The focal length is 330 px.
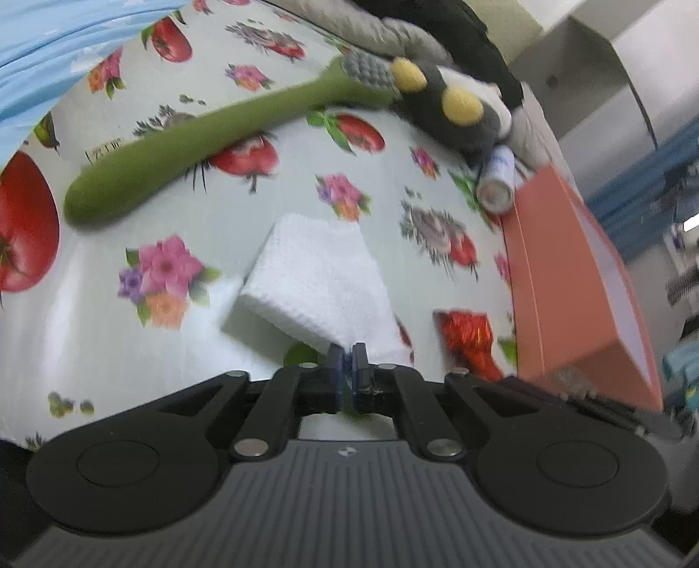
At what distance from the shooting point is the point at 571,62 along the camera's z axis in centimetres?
149.6

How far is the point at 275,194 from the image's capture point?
0.24 meters

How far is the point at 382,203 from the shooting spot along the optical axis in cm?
31.5

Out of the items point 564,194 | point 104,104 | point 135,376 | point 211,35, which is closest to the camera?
point 135,376

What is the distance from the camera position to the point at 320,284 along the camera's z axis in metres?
0.17

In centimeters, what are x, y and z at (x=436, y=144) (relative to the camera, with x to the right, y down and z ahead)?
(13.8, -20.5, 47.4)

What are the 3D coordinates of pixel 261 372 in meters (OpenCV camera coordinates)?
(-0.049, 0.054, 0.173)

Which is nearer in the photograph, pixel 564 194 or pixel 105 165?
pixel 105 165

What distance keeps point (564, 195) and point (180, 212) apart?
452 millimetres

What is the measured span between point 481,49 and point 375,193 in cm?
52.6

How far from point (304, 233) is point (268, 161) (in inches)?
3.86

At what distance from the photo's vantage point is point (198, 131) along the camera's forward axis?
7.76 inches

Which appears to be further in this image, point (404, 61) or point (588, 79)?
point (588, 79)

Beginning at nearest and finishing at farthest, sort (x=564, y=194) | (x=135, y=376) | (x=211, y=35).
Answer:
(x=135, y=376) < (x=211, y=35) < (x=564, y=194)

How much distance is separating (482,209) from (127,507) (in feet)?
1.67

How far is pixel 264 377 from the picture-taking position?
0.17 metres

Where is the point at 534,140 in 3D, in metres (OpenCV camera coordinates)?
(0.519, -0.374, 0.748)

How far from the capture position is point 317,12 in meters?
0.47

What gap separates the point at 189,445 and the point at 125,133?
22.9 centimetres

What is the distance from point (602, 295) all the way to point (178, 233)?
369 mm

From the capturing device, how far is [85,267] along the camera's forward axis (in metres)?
0.14

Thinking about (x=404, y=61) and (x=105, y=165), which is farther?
(x=404, y=61)

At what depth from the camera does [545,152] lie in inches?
32.27
